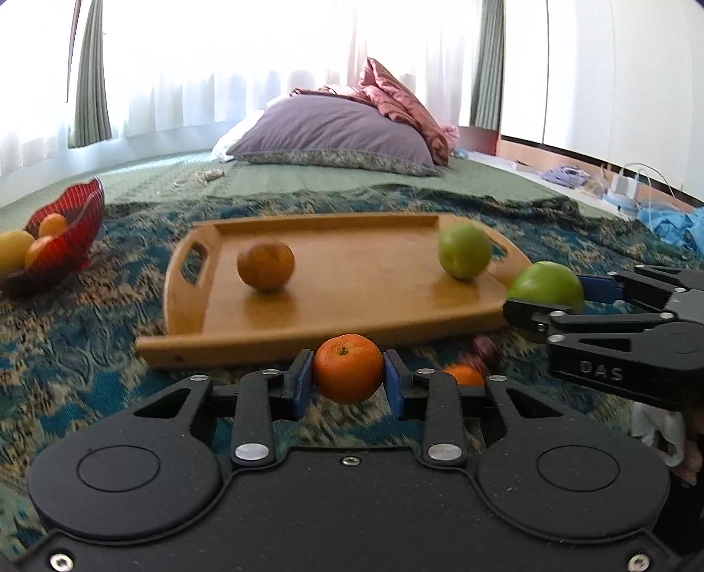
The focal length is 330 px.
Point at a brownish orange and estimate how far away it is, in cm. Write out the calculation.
Location: (266, 265)
Endpoints: (237, 269), (294, 266)
Apparent span = sqrt((294 - 237)^2 + (269 - 266)^2) = 57 px
Physical span: about 4.8 cm
Depth = focal length * physical span / apparent span = 330 * 4.8 / 57 = 27.8 cm
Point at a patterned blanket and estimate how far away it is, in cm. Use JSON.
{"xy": [88, 352], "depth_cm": 20.0}
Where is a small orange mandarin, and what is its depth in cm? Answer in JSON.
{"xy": [347, 368], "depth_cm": 12.3}
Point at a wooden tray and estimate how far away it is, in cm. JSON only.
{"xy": [352, 308], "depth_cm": 27.5}
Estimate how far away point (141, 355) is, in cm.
18.7
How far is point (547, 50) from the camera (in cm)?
104.3
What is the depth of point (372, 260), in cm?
35.7
